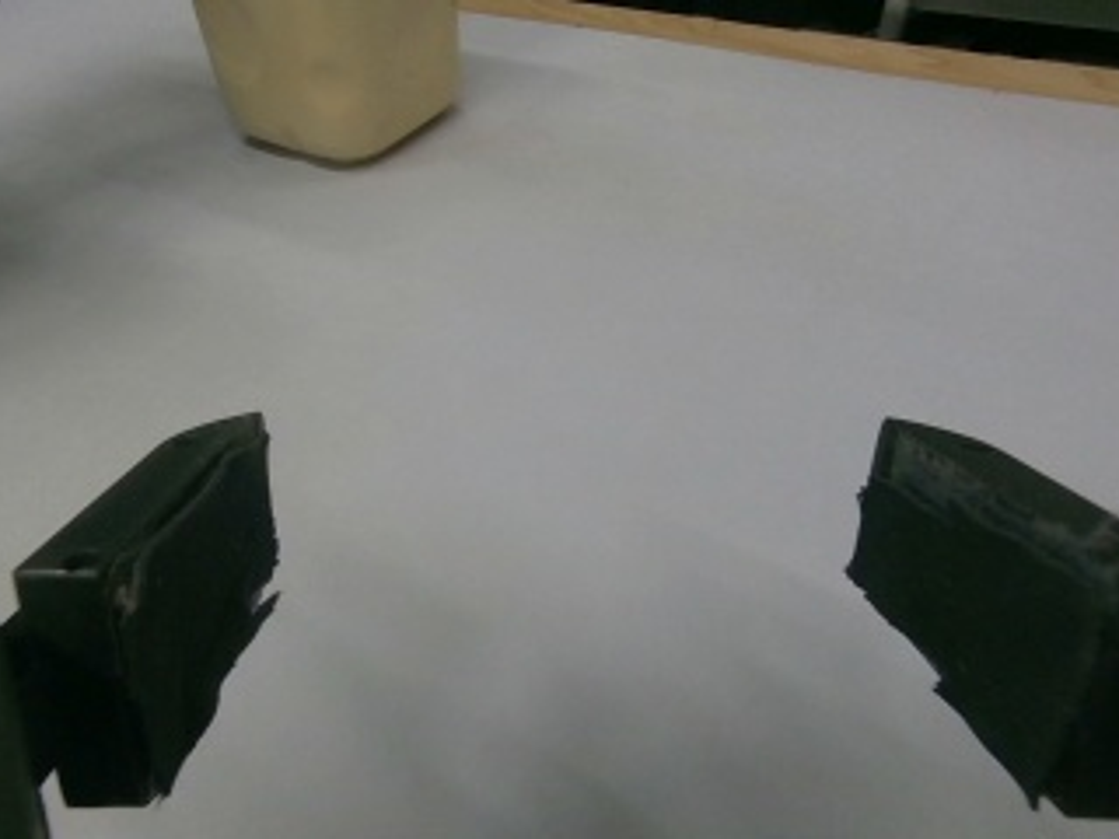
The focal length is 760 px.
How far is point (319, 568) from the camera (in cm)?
17.4
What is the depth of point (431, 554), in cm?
17.5
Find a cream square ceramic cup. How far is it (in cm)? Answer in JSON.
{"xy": [337, 68], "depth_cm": 27.5}
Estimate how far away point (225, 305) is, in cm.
24.9
